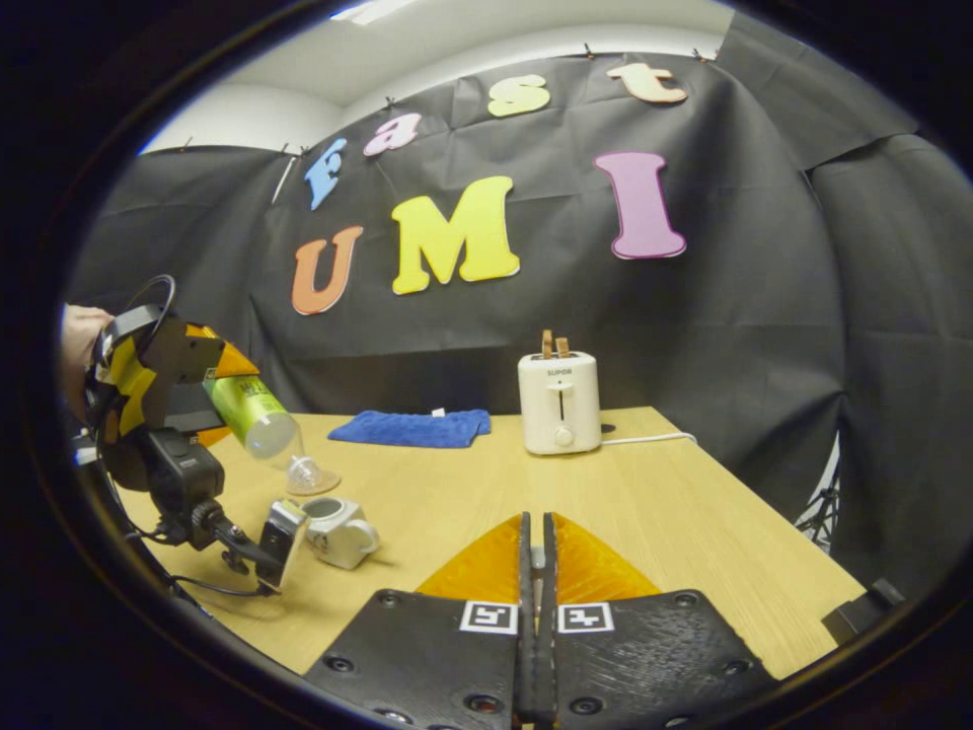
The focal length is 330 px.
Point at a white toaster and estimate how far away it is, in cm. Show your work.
Pixel: (554, 378)
Edges: (521, 406), (598, 399)
Size in the image = sqrt((598 - 521)**2 + (406 - 399)**2) = 77 px
Actual size ~ 12.2 cm
Distance = focal length * actual size / size in the image = 330 * 12.2 / 77 = 52.3 cm
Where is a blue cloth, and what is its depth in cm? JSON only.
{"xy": [392, 429], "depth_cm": 67.0}
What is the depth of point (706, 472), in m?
0.389
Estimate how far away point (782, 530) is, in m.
0.225
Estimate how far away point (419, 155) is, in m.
0.748
